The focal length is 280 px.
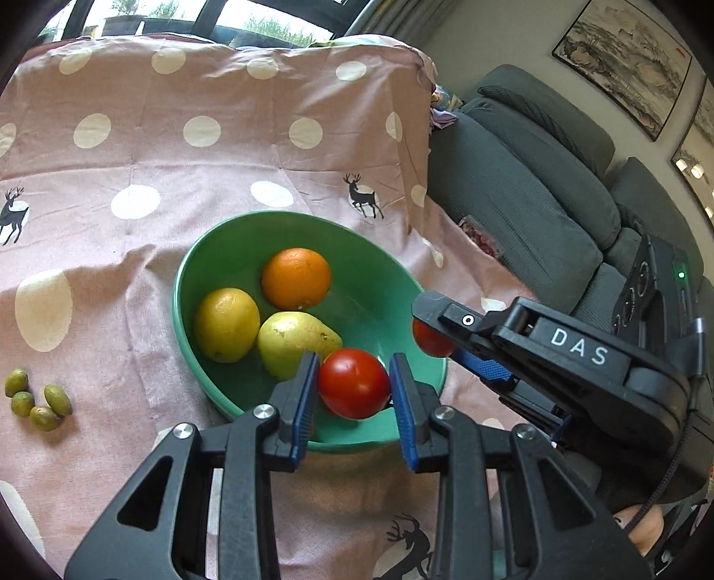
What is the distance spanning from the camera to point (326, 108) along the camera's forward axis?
0.461m

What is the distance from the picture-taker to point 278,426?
0.077 m

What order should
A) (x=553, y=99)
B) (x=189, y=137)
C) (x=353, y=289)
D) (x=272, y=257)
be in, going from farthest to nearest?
(x=553, y=99), (x=189, y=137), (x=353, y=289), (x=272, y=257)

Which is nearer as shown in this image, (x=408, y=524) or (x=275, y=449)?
(x=275, y=449)

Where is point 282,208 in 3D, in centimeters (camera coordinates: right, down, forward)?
(-10.5, -11.7, 36.0)

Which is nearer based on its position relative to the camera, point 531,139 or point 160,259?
point 160,259

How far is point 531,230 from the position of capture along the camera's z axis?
22.67 inches

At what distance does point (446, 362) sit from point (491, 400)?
203 mm

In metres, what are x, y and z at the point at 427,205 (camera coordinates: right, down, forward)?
(0.165, -0.205, 0.613)

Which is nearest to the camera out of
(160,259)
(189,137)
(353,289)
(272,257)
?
(160,259)

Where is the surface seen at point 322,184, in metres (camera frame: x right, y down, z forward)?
(-0.063, -0.195, 0.467)

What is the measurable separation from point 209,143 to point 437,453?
1.586 feet

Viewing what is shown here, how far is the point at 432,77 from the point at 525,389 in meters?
0.665

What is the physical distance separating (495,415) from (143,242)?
46.6 centimetres

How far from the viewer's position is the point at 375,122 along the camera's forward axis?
1.584 ft

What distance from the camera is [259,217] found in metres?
0.214

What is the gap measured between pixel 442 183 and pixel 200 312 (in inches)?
25.11

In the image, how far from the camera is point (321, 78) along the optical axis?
45.1cm

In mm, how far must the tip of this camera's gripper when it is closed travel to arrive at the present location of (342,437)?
91

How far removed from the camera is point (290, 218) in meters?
0.234

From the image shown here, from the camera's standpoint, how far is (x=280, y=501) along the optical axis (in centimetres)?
13.1

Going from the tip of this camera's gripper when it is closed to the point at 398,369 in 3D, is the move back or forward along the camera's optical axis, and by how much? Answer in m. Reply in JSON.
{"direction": "back", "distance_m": 0.019}

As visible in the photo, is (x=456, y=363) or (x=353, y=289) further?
(x=456, y=363)

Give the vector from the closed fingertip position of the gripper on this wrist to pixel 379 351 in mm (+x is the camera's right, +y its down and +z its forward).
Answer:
(22, 23, 128)

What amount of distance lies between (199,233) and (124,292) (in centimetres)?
12.0

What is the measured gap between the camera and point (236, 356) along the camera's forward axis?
0.179m

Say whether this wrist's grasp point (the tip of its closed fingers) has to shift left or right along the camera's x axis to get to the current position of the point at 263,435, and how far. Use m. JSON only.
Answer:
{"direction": "left", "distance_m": 0.029}
